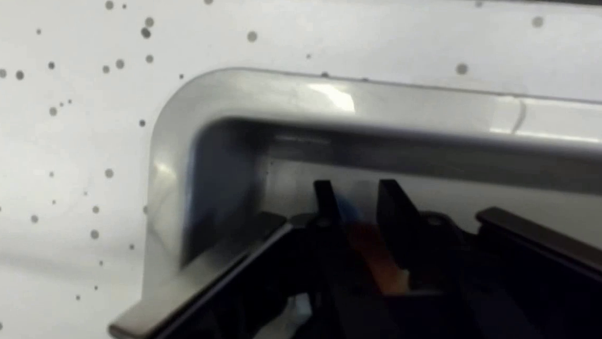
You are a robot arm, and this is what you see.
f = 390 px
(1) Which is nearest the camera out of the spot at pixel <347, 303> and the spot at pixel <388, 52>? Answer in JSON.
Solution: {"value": "spot at pixel <347, 303>"}
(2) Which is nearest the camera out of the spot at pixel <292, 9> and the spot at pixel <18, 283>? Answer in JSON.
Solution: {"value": "spot at pixel <292, 9>"}
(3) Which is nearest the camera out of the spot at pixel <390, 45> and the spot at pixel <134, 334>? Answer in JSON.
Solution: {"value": "spot at pixel <134, 334>"}
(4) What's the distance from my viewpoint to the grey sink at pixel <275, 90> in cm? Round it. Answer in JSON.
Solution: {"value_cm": 12}
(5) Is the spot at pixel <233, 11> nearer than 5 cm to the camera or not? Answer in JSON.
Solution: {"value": false}
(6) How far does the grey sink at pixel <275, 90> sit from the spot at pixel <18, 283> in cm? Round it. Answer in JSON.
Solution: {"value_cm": 12}
